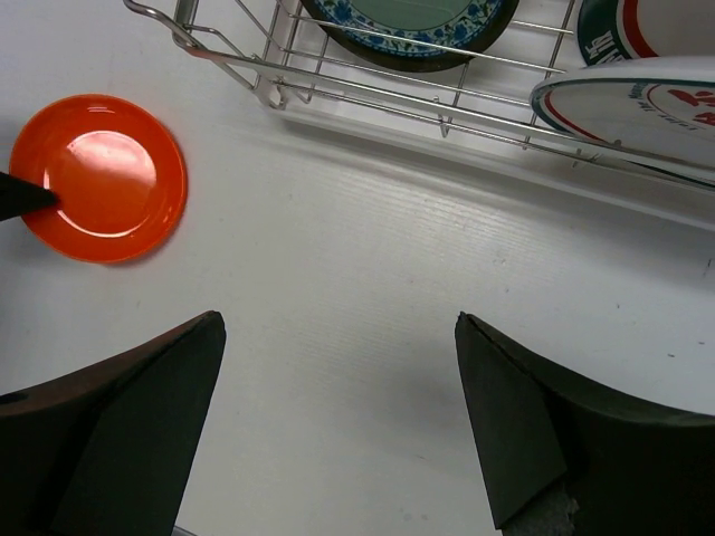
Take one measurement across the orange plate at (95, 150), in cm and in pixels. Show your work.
Actual size: about 15.6 cm
Edge pixels: (76, 96), (123, 260)
Size in pixels = sqrt((123 - 76)^2 + (260 - 96)^2) = 171 px
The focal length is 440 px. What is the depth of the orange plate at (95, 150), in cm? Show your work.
Depth = focal length * actual size / size in pixels = 440 * 15.6 / 171 = 40.1 cm
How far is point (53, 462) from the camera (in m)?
0.067
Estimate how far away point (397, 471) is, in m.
0.377
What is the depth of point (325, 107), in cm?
35.7
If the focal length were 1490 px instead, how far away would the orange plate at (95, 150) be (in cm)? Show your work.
Depth = focal length * actual size / size in pixels = 1490 * 15.6 / 171 = 135.9 cm
